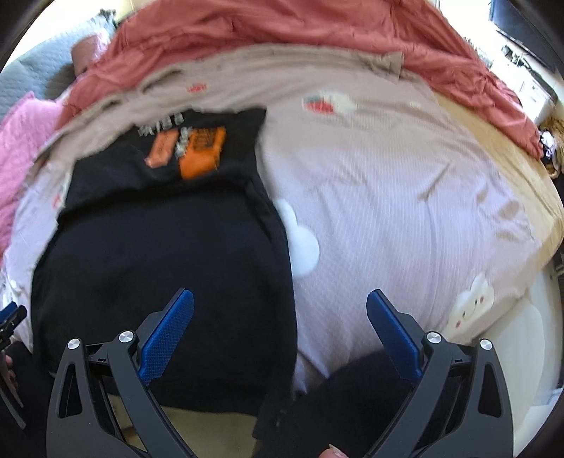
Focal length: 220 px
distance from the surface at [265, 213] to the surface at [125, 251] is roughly 0.167 m
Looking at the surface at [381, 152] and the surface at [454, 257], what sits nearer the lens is the surface at [454, 257].
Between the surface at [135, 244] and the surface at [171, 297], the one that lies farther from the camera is the surface at [135, 244].
